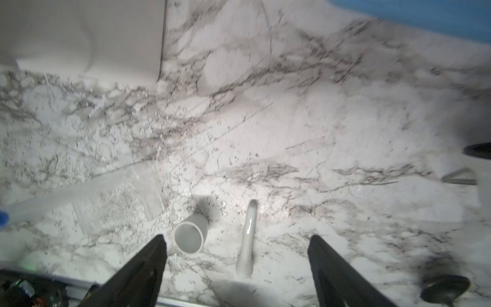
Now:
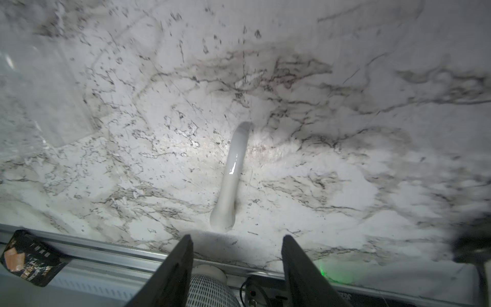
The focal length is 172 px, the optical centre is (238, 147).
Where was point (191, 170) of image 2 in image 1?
[222, 231]
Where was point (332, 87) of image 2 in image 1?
[300, 178]
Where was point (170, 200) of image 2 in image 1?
[207, 255]
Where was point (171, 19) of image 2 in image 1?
[213, 150]
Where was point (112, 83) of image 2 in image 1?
[179, 180]
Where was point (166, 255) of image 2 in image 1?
[201, 305]
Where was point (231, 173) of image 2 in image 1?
[248, 232]
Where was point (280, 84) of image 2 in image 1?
[271, 178]
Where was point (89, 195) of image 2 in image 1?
hidden
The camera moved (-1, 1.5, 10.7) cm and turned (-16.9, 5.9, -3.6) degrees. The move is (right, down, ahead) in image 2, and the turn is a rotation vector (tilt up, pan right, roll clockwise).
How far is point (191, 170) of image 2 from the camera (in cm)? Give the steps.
Same point in image 1: (222, 231)
Lens distortion: small
With the camera's turn undone = (222, 231) rotated by (16.9, -5.9, 3.6) degrees = (203, 174)
Parallax in x = 203 - 191 = 12 px
Pixels from centre = 203 - 238 = -35 px
Depth = (focal length × move right - pixels from centre × move ahead) / parallax = (172 × (-1) - (-35) × 10.7) / 12 = (-172 - (-374.5)) / 12 = 202.5 / 12 = 16.9 cm
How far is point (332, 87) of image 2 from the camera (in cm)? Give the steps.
Same point in image 1: (300, 178)
Lens distortion: small
With the camera's turn undone = (300, 178) rotated by (16.9, -5.9, 3.6) degrees = (280, 130)
Parallax in x = 280 - 332 = -52 px
Pixels from centre = 280 - 238 = 42 px
Depth = (focal length × move right - pixels from centre × move ahead) / parallax = (172 × (-1) - 42 × 10.7) / (-52) = (-172 - 449.4) / (-52) = -621.4 / (-52) = 11.9 cm
